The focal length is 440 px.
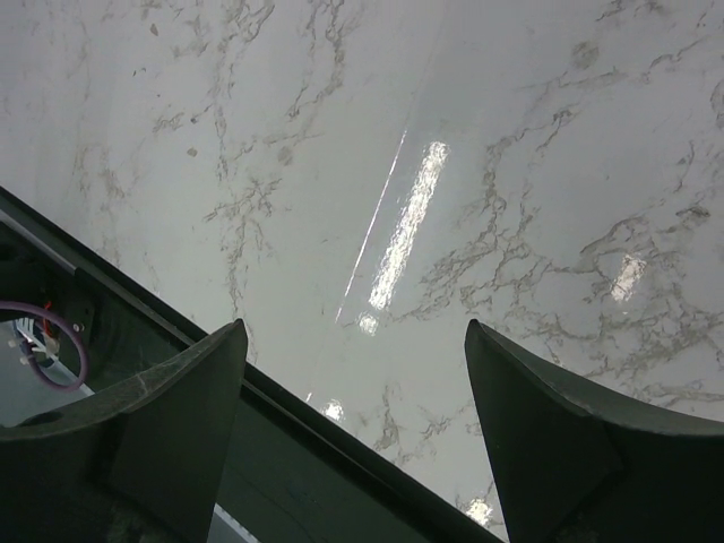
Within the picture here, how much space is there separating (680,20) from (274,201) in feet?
0.837

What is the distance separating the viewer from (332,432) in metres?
0.339

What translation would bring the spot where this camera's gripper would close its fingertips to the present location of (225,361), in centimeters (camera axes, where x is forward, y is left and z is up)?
(-2.2, 3.7, -0.5)

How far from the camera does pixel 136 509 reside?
77 millimetres

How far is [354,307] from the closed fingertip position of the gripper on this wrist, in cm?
16.2

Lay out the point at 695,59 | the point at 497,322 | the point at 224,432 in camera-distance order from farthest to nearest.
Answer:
the point at 497,322 → the point at 695,59 → the point at 224,432

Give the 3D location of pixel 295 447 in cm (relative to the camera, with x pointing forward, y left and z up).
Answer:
(35.3, 5.1, -14.0)

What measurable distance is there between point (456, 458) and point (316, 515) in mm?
135

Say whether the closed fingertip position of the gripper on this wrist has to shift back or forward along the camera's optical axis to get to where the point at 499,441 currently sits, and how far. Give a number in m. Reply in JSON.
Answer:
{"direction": "back", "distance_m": 0.034}

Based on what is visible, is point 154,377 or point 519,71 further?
point 519,71

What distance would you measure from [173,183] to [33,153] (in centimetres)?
21.2

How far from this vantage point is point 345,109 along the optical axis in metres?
0.290

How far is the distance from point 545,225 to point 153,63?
0.333 m

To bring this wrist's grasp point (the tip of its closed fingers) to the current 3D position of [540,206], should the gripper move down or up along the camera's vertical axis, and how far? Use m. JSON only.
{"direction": "up", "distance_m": 0.058}

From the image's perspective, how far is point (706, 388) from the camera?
0.223 metres

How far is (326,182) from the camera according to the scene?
12.02 inches

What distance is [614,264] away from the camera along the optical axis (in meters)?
0.233

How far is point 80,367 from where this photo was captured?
46.0 centimetres

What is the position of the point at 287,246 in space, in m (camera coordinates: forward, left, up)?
(0.328, 0.053, 0.020)

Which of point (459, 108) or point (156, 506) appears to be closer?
point (156, 506)

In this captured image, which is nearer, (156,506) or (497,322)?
(156,506)

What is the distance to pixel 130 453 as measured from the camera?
0.075 metres

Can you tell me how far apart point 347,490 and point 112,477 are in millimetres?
299

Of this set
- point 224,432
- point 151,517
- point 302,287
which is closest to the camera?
point 151,517

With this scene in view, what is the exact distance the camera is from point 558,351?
0.829ft

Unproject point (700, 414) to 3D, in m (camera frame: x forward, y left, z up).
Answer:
(0.225, -0.175, -0.073)

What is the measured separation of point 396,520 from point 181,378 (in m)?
0.281
